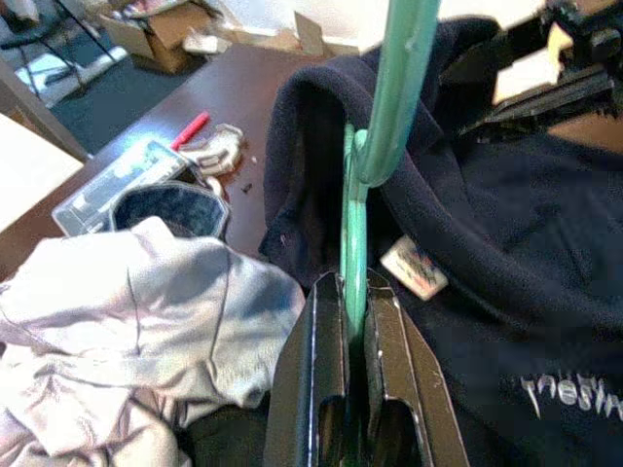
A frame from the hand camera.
* **farther of pixel 213,428 and pixel 215,94:** Pixel 215,94
* **pixel 605,444 depth value:** 19.8 cm
* **pixel 14,342–pixel 76,228 distance:** 26.8 cm
* **distance camera to pixel 565,389:** 21.2 cm
